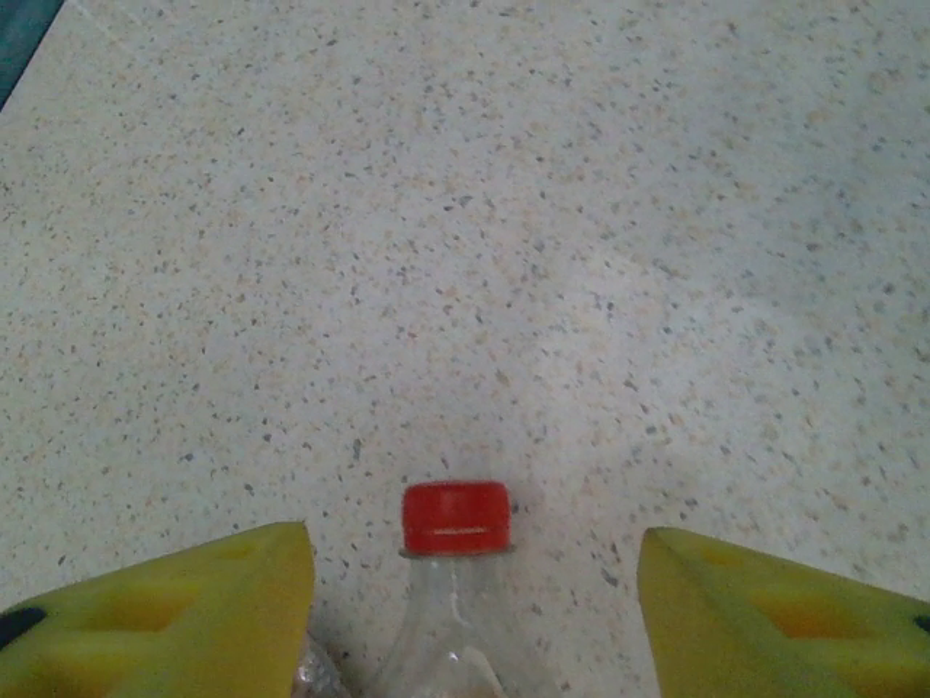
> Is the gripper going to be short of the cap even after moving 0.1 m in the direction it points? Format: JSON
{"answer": false}
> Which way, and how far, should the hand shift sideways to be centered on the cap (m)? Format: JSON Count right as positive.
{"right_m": -0.005}
